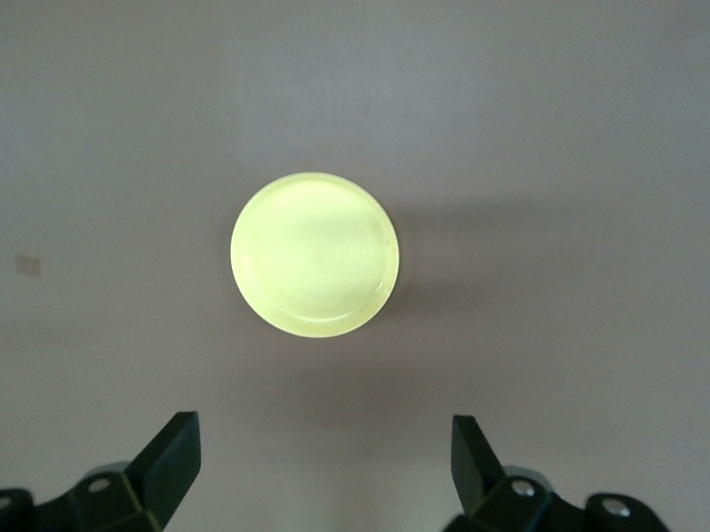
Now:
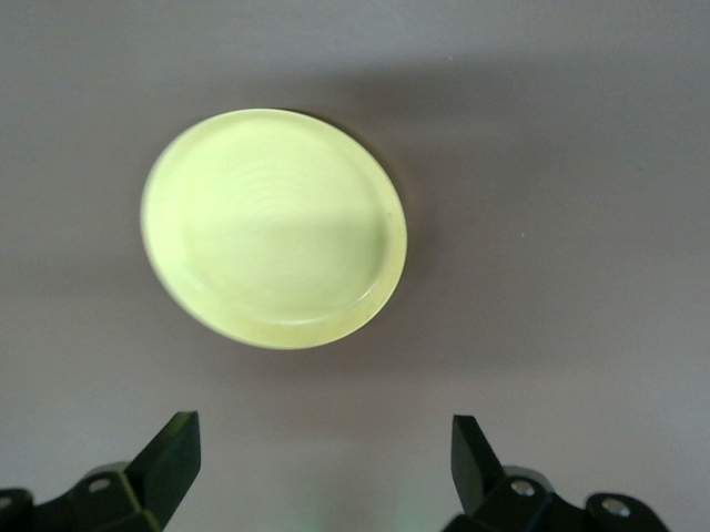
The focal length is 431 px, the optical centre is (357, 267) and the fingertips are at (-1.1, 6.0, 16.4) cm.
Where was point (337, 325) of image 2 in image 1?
[350, 321]
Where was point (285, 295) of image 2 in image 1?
[315, 301]
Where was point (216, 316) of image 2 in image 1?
[268, 313]
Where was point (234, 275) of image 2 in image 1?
[283, 286]
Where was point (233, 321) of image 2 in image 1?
[278, 318]
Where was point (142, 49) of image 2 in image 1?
[244, 143]
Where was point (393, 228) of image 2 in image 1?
[390, 250]
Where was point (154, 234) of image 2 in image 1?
[233, 250]
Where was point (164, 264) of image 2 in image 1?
[237, 273]
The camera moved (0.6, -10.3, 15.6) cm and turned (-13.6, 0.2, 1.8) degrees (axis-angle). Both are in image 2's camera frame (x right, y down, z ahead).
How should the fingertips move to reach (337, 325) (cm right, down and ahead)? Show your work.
Match in image 1: (350, 321)
Lens distortion: small
Without the rotation = (350, 321) rotated by (13.6, -0.2, -1.8) degrees = (349, 218)
Shift in y = 218 - 325 = -107 px
Pixels from centre = 218 - 267 = -49 px
Depth = (focal length * move down - pixels from centre * move ahead) / shift = (431 * (-10.3) - (-49) * 15.6) / (-107) = (-4439.3 - (-764.4)) / (-107) = -3674.9 / (-107) = 34.3 cm
Right of the camera = (x - centre x) * depth / focal length = (337 - 357) * 34.3 / 431 = -1.6 cm
Down from the camera = (y - centre y) * depth / focal length = (325 - 267) * 34.3 / 431 = 4.6 cm
From the fingertips = (right, down, depth) - fingertips = (-1.6, 4.6, 34.3) - (-1.1, 6.0, 16.4) = (-0.5, -1.4, 17.9) cm
Between the fingers? no
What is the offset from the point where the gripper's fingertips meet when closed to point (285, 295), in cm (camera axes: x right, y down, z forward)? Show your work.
Match in image 1: (315, 301)
Lens distortion: small
Without the rotation = (315, 301) rotated by (13.6, -0.2, -1.8) degrees = (313, 199)
Shift in y = 199 - 295 = -96 px
Pixels from centre = 199 - 267 = -68 px
Depth = (focal length * move down - pixels from centre * move ahead) / shift = (431 * (-10.3) - (-68) * 15.6) / (-96) = (-4439.3 - (-1060.8)) / (-96) = -3378.5 / (-96) = 35.2 cm
Right of the camera = (x - centre x) * depth / focal length = (285 - 357) * 35.2 / 431 = -5.9 cm
Down from the camera = (y - centre y) * depth / focal length = (295 - 267) * 35.2 / 431 = 2.3 cm
From the fingertips = (right, down, depth) - fingertips = (-5.9, 2.3, 35.2) - (-1.1, 6.0, 16.4) = (-4.8, -3.7, 18.8) cm
Between the fingers? no
